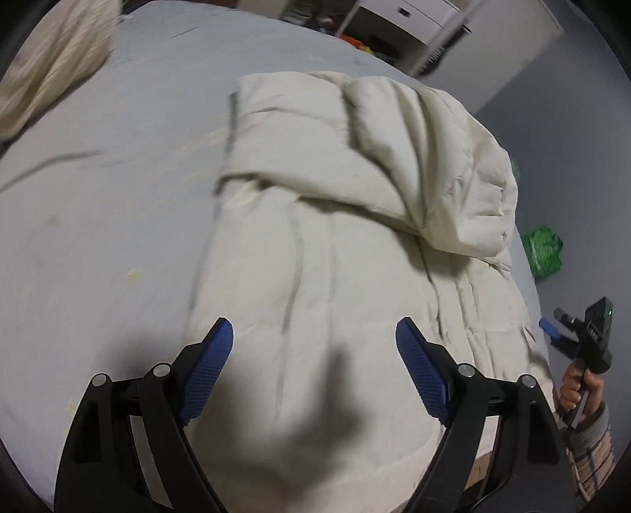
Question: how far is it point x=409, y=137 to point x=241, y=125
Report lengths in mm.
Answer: Straight line: 166 millimetres.

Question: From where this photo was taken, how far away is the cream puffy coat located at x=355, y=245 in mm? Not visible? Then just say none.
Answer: It's about 213 millimetres away.

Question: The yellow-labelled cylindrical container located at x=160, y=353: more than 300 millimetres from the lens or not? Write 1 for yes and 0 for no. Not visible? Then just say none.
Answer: none

